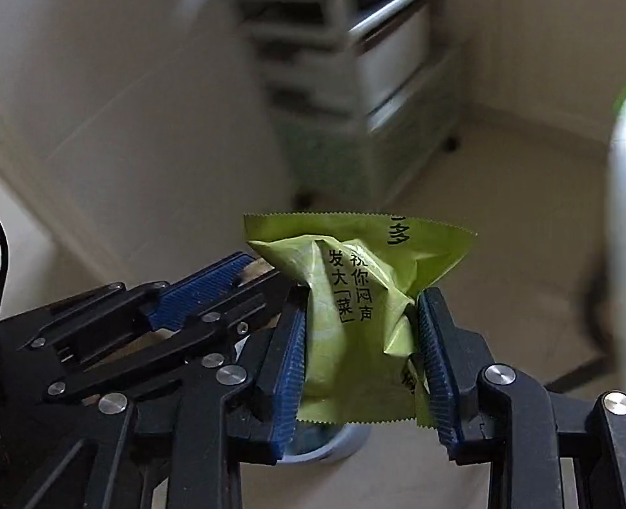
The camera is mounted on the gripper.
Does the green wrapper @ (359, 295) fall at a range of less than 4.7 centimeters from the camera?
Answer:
No
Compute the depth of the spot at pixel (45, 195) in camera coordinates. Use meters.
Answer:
About 0.584 meters
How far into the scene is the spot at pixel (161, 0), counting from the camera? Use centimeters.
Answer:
About 56.7 centimeters
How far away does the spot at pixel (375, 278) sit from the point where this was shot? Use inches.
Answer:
About 4.3 inches
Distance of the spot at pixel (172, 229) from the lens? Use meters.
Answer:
About 0.847 meters
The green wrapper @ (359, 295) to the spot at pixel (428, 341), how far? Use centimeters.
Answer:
About 2.4 centimeters
